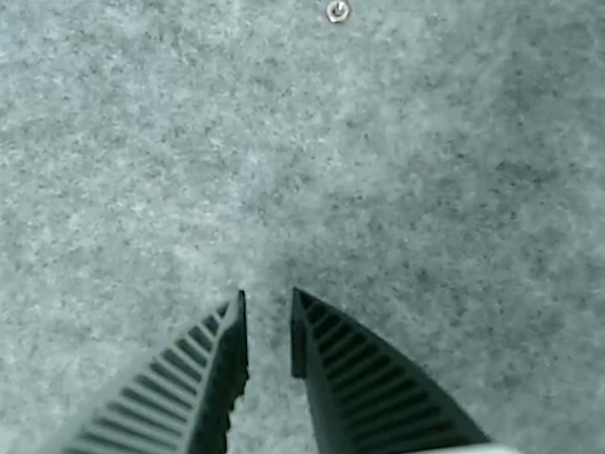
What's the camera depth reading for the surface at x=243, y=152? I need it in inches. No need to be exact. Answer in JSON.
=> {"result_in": 6}
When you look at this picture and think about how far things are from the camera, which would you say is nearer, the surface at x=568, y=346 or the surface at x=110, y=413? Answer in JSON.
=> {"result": "surface at x=110, y=413"}
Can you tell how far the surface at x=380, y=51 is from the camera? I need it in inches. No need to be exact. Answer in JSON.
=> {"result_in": 6}
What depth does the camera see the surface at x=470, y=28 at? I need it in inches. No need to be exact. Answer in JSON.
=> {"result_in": 6}
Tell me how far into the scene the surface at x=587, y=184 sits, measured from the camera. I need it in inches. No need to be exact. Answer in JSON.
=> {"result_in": 6}
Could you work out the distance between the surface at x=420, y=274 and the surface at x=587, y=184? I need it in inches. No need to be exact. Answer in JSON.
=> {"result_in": 2}
